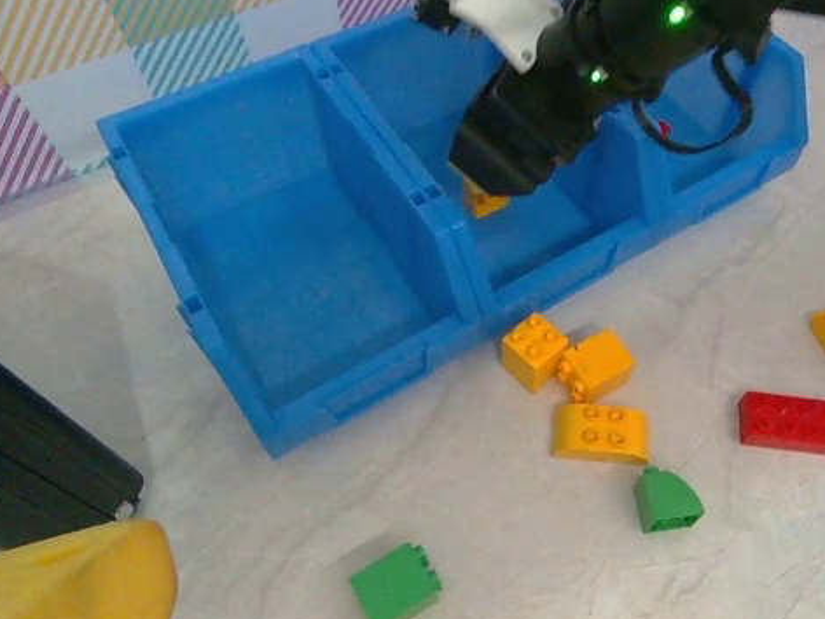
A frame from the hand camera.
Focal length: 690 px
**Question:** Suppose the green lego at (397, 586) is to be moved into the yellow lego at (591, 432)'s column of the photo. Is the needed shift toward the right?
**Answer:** Yes

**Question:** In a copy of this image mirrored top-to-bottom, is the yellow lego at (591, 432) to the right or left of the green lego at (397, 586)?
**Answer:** Right

